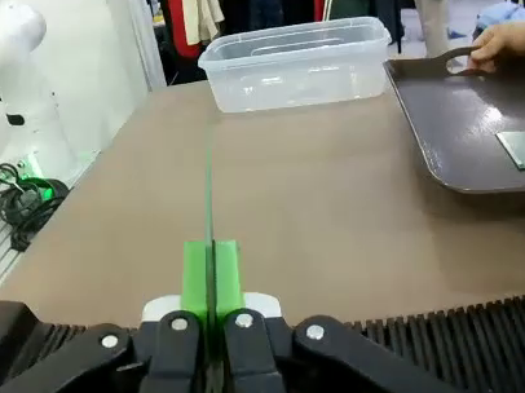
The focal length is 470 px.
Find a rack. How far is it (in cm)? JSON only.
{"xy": [463, 362], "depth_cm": 25.4}
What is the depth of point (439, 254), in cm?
38.1
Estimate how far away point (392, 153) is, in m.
0.58
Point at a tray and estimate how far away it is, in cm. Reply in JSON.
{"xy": [476, 122], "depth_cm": 47.3}
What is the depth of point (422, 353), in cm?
27.0
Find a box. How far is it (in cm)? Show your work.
Location: (301, 65)
Opposite edges: (207, 76), (388, 55)
Apparent span = sqrt((388 - 207)^2 + (76 - 55)^2) = 182 px
True span: about 30.5 cm
Distance from the camera = focal length * true span / apparent span = 470 * 30.5 / 182 = 78.8 cm
